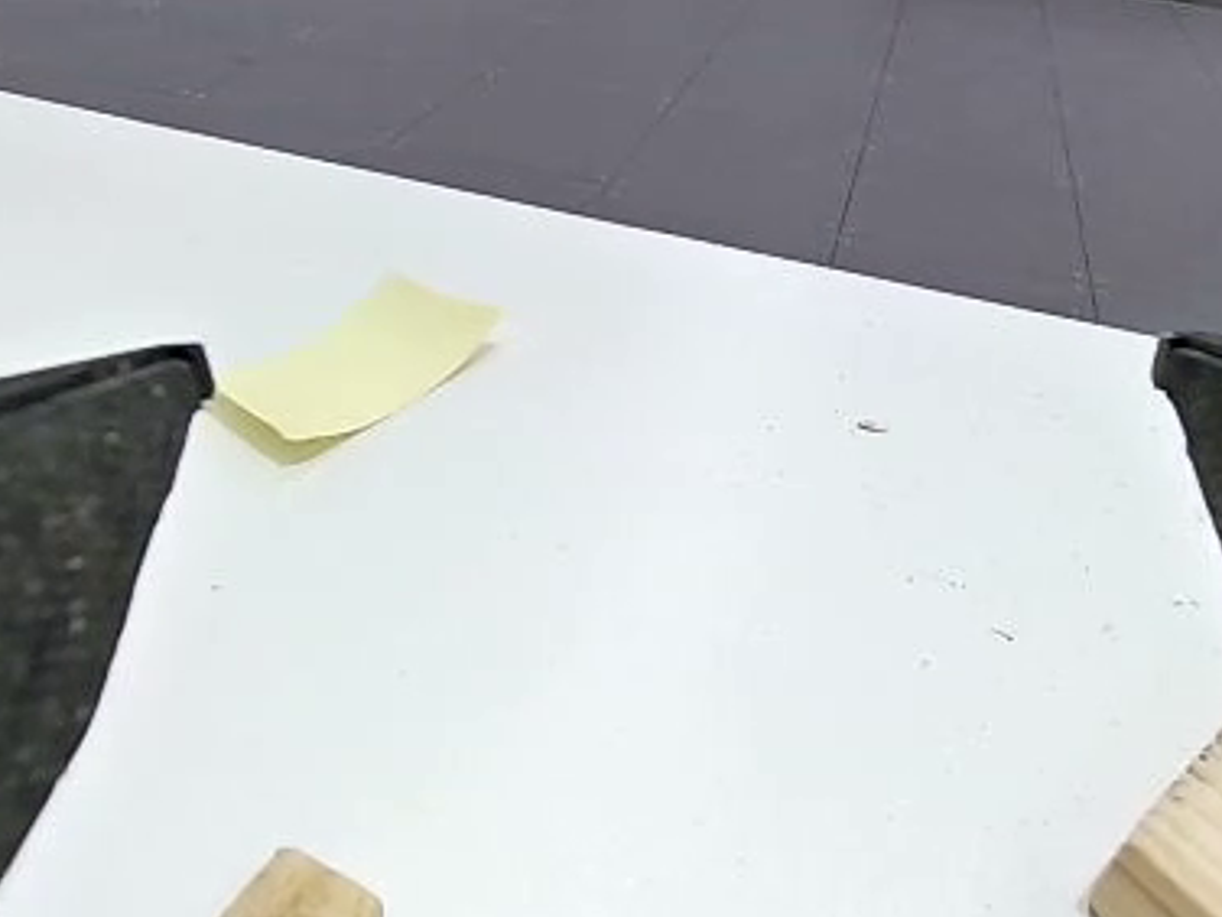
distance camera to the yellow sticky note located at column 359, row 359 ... 13 in
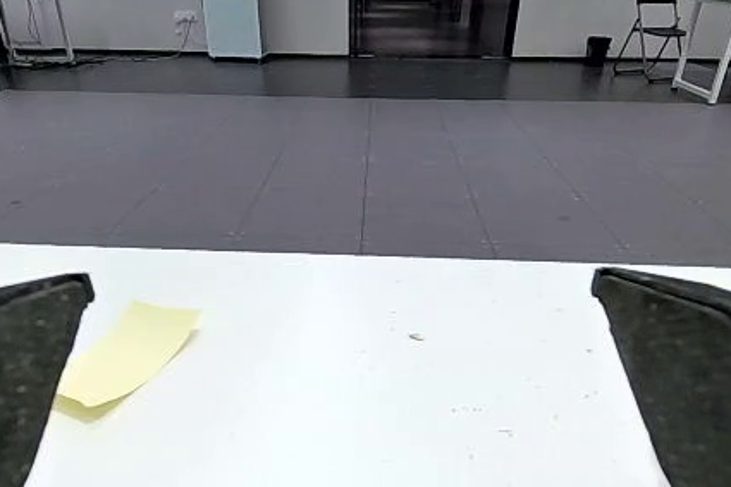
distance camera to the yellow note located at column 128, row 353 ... 12 in
